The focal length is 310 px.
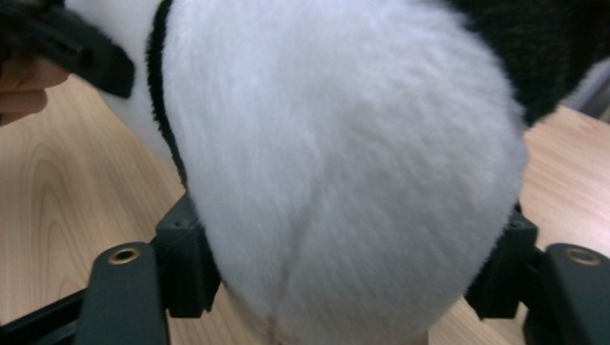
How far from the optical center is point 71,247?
0.227 m

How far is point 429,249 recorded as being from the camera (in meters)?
0.065

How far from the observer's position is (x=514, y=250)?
7.1 cm

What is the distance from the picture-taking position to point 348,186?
6.5cm

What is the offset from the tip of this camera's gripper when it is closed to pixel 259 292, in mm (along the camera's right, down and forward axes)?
(-21, 27, -26)

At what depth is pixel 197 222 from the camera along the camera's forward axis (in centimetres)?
7.5

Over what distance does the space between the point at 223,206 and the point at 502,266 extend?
0.070 m

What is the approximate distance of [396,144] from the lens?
2.31 inches

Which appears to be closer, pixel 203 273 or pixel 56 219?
pixel 203 273

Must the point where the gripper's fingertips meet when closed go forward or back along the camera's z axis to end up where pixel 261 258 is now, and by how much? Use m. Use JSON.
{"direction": "back", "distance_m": 0.031}

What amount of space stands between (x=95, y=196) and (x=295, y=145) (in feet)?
0.855

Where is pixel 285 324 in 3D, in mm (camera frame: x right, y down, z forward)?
(-5, 42, 87)

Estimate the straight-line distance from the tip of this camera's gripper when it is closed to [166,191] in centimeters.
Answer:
19.5

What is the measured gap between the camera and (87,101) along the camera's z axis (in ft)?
1.204

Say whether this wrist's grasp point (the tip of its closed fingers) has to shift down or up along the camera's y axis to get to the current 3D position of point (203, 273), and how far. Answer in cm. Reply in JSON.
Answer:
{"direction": "down", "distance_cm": 1.8}

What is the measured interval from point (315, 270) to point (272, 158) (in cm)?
2.8

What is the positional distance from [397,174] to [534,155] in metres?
0.294

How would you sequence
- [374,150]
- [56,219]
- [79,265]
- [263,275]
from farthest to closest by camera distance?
1. [56,219]
2. [79,265]
3. [263,275]
4. [374,150]

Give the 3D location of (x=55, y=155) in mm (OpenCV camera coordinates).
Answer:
(-239, -16, 298)

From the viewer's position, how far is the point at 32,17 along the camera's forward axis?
124mm

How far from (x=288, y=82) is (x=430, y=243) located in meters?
0.045

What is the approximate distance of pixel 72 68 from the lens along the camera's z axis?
4.97 inches

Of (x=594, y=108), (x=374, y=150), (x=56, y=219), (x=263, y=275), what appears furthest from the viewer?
(x=594, y=108)

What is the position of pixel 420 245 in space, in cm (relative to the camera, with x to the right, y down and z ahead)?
(2.4, 1.5, 6.5)

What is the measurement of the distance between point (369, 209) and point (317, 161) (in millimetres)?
15

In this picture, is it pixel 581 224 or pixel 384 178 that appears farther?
pixel 581 224
